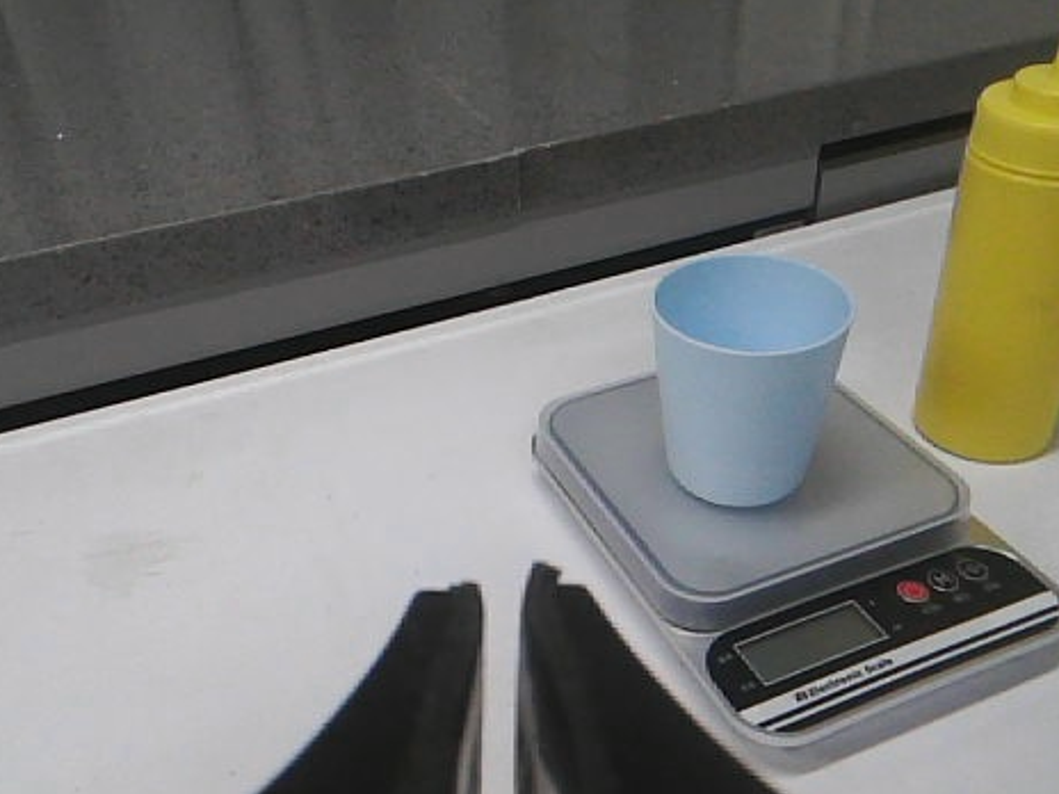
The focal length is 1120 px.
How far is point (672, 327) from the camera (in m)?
0.412
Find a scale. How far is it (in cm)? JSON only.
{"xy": [843, 601], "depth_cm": 43.2}
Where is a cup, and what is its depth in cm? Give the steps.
Position in the image: (752, 327)
Endpoints: (753, 256), (753, 505)
Apparent size = 505 - 256 = 249 px
Real size ≈ 10.0 cm
Depth = focal length * real size / apparent size = 1120 * 10.0 / 249 = 45.0 cm
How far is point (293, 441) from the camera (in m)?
0.572
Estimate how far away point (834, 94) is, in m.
0.690
